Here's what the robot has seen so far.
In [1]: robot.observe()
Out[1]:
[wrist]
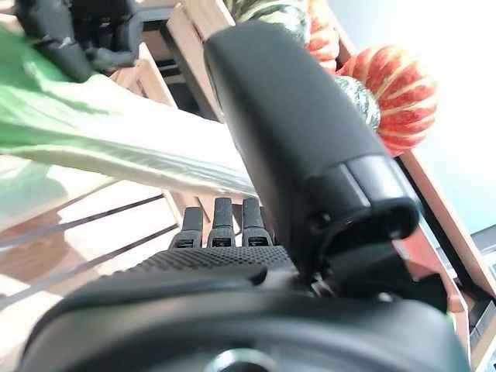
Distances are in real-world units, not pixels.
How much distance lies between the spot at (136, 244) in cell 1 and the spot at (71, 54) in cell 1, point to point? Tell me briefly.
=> Just about 35.8 centimeters.
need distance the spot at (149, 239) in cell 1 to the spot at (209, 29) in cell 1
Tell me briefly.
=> Straight line: 41.0 centimeters.
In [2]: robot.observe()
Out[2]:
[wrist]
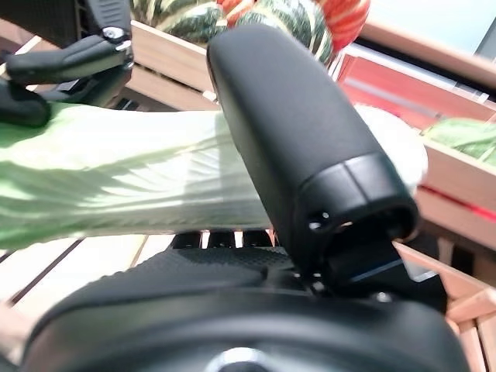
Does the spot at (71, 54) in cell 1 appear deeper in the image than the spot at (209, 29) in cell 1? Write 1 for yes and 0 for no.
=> 0
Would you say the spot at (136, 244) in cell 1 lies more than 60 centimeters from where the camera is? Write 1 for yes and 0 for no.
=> 0
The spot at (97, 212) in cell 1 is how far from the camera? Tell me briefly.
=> 43.3 centimeters, roughly.
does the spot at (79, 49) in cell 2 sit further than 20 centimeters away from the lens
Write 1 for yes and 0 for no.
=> 0
